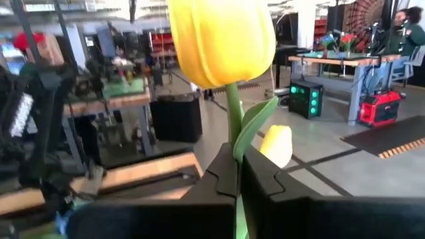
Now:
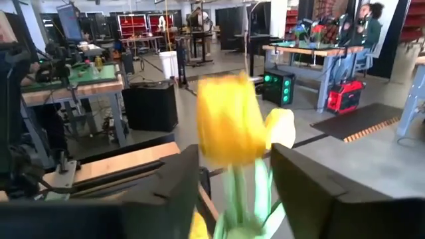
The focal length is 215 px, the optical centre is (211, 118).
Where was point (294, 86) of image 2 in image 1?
[323, 98]
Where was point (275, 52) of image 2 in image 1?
[302, 63]
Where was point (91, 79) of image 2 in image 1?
[123, 92]
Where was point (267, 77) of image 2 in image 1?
[293, 88]
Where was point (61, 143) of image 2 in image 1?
[95, 150]
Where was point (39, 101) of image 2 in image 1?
[77, 113]
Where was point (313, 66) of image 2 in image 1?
[344, 77]
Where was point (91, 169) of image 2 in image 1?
[116, 177]
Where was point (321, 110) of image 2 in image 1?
[353, 123]
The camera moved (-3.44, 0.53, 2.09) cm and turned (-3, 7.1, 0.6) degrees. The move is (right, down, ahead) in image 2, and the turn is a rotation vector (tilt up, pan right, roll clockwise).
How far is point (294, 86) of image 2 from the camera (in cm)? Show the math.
Match in image 1: (323, 98)
Lens distortion: small
Corrected for the turn = (323, 98) rotated by (3, -7.1, -0.6) degrees = (291, 87)
Disparity in x = 291 − 294 = -3 px, too small to triangulate
Depth by eye ≈ 349.0 cm
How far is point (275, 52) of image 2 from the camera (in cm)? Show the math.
Match in image 1: (302, 63)
Lens distortion: small
Corrected for the turn = (302, 63) rotated by (3, -7.1, -0.6) degrees = (272, 53)
Disparity in x = 272 − 275 = -3 px, too small to triangulate
Depth by eye ≈ 348.1 cm
